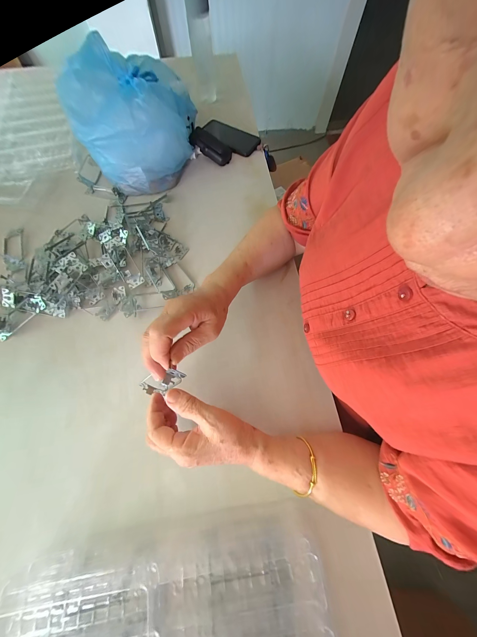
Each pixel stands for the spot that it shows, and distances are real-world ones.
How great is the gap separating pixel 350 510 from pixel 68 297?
54.4 centimetres

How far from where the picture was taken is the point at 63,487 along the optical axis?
0.303 metres

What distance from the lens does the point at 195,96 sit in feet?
1.926

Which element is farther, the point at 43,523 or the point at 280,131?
the point at 280,131

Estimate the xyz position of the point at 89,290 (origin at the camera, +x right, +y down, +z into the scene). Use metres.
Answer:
(-0.283, -0.053, 0.416)

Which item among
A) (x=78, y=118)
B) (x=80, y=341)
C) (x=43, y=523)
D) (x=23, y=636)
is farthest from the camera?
(x=78, y=118)

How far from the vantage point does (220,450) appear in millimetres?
248

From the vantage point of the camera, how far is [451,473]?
7.21 inches

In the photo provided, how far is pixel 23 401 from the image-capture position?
14.94 inches

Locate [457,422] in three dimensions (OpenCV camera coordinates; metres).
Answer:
(0.170, 0.081, 0.169)

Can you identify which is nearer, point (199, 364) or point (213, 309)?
point (213, 309)

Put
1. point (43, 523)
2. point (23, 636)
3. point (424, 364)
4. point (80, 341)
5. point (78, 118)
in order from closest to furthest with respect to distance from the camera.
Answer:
1. point (424, 364)
2. point (23, 636)
3. point (43, 523)
4. point (80, 341)
5. point (78, 118)

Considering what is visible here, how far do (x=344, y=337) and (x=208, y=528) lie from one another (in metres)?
0.300

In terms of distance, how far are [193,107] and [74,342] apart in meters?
0.613

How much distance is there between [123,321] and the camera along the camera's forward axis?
0.400 metres

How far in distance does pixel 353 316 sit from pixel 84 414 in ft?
1.364

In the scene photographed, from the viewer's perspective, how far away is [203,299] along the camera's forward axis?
28.5 cm

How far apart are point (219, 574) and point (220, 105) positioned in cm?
111.2

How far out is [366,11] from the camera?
1.106 metres

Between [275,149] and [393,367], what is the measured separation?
6.254 feet

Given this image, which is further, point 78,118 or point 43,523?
point 78,118

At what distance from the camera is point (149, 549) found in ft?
0.856

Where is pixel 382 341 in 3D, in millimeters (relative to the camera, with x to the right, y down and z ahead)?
(139, 23, 212)
